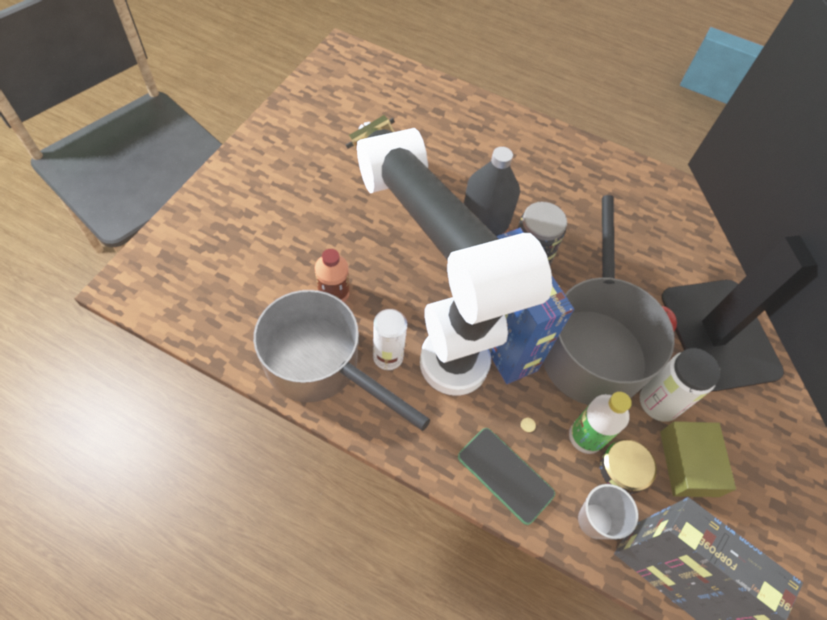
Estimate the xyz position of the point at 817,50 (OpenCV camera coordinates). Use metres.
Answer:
(0.570, -0.366, 0.870)

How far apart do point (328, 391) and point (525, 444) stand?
0.345 m

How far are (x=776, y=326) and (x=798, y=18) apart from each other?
0.470 m

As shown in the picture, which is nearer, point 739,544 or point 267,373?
point 739,544

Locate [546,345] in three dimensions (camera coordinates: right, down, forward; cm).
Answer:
(21.6, 5.7, 100.4)

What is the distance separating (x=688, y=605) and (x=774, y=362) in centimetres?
48.9

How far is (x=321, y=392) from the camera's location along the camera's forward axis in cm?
102.7

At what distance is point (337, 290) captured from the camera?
1108mm

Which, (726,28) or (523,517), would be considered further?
(726,28)

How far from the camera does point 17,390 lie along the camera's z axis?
187.2 cm

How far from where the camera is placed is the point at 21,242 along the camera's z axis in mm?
2130

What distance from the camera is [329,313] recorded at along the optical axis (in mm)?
1108

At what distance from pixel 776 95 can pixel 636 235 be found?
1.258ft

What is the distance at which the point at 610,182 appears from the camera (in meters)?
1.349

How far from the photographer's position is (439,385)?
41.63 inches

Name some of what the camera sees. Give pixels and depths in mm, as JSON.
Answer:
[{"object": "jar", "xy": [680, 384], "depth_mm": 969}, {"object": "monitor", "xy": [768, 215], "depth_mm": 1005}]

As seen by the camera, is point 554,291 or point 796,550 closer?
point 554,291

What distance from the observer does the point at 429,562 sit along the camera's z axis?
1708 millimetres
